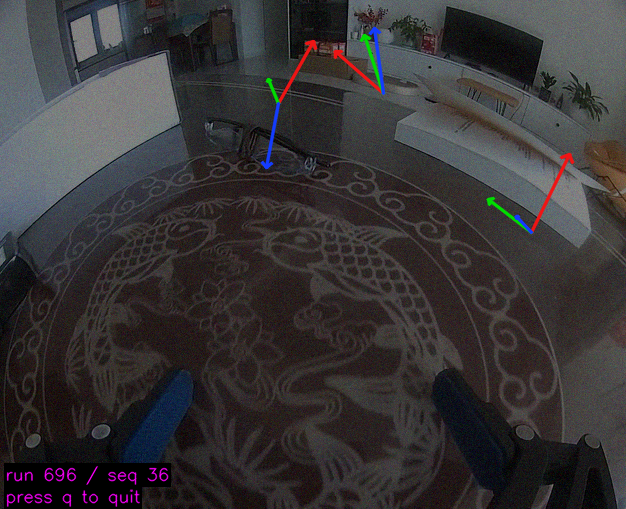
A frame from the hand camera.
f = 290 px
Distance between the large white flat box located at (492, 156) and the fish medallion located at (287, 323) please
~226 mm.
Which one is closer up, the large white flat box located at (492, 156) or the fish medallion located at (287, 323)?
The fish medallion.
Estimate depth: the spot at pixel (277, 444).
~92 mm.
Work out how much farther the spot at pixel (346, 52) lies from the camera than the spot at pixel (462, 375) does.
~2342 mm.
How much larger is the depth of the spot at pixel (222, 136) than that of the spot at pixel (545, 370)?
~162 mm.
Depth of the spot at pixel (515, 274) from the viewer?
~151 mm.
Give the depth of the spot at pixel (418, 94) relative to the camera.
~2168 mm.
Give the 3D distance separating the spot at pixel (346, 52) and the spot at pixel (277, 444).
~3271 mm.
